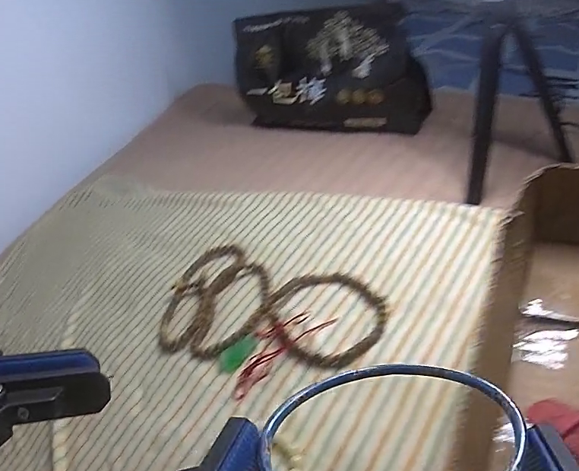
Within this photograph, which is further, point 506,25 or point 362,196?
point 362,196

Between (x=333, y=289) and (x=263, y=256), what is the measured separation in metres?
0.080

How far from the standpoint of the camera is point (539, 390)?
217mm

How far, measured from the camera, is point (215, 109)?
2.364ft

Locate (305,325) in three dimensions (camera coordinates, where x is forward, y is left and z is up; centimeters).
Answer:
(31.1, -1.1, -6.0)

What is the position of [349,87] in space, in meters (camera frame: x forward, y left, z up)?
(0.507, -0.061, 0.168)

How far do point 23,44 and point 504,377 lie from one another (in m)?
0.687

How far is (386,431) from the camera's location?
23.3 cm

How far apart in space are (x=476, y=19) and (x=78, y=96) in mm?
853

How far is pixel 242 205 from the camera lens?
1.511 feet

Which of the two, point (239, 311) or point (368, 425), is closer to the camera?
point (368, 425)

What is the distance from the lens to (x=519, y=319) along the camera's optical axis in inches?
10.04

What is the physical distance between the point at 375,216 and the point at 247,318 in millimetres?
138

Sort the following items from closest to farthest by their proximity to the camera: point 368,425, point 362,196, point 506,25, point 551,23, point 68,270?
point 368,425 < point 506,25 < point 362,196 < point 68,270 < point 551,23

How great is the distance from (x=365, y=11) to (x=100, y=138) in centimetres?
44.5

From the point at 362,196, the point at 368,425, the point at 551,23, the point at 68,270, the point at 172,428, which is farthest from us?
the point at 551,23

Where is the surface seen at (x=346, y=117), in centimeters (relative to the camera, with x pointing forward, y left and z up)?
(53.2, -6.3, 13.8)

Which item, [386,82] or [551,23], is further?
[551,23]

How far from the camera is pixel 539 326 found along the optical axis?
24.8 centimetres

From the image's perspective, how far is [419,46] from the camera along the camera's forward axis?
2.666 ft

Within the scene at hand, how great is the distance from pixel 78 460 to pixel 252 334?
0.157 m

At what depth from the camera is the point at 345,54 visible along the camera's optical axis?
497mm

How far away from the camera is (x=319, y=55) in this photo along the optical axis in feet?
1.696
